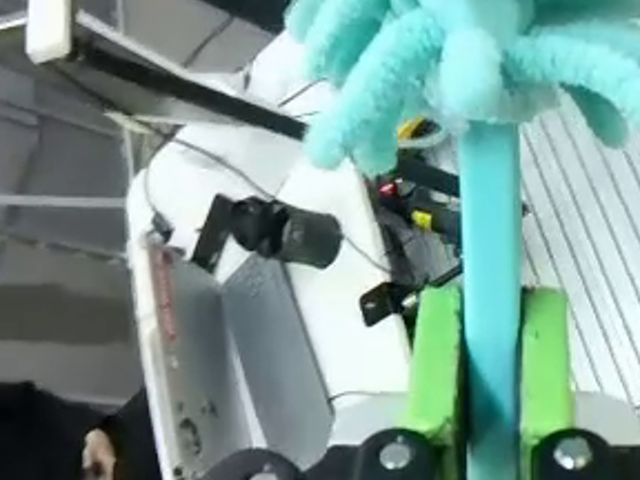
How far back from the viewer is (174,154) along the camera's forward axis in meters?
1.478

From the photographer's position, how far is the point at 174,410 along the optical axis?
3.399ft

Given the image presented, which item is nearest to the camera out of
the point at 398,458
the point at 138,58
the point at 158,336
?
the point at 398,458

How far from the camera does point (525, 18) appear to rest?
10.5 cm

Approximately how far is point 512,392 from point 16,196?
3.272 metres

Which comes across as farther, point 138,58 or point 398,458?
point 138,58

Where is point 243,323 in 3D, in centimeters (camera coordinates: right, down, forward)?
(-12.0, 12.8, 123.3)

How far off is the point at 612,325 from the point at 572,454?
86.8 cm

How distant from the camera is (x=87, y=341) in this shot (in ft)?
10.234

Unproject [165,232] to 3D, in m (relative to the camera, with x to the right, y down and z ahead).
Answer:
(-0.283, -0.011, 1.453)

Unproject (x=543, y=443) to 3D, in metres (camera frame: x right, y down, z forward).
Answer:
(0.030, 0.029, 0.106)

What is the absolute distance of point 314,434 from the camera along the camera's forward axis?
3.549 ft

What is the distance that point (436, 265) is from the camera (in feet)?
3.544

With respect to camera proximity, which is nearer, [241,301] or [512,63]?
[512,63]

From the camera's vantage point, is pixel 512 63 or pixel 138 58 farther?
pixel 138 58

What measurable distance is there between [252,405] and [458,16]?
1.127 metres

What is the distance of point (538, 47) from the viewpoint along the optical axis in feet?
0.339

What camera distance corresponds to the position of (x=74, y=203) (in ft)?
10.768

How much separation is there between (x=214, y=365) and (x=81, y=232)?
2290 millimetres

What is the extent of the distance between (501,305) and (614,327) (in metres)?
0.845

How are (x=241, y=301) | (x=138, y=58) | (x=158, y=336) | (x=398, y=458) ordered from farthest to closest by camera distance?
(x=241, y=301) → (x=158, y=336) → (x=138, y=58) → (x=398, y=458)

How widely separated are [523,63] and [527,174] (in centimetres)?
96.1

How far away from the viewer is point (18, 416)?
1.626 meters
